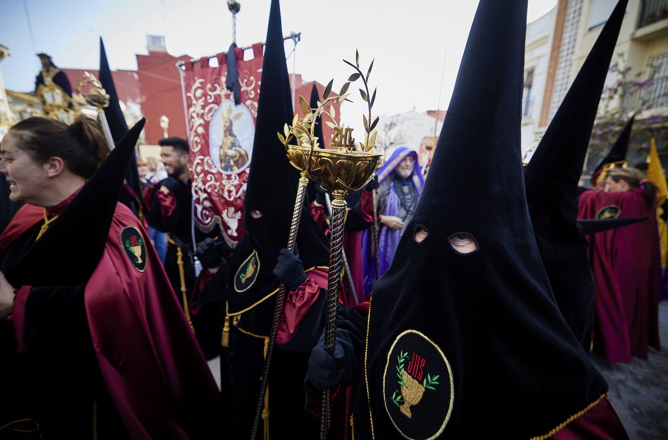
the gold ornament on pole at pixel [96, 102]-to-man with beard at pixel [182, 241] depth gap (m) ... 0.6
the spot at pixel [90, 266] or the spot at pixel [272, 97] farther away ... spot at pixel [272, 97]
range to the spot at pixel [61, 166] (m) ... 1.1
camera-to-spot at pixel [208, 90] distance (m) ... 1.7
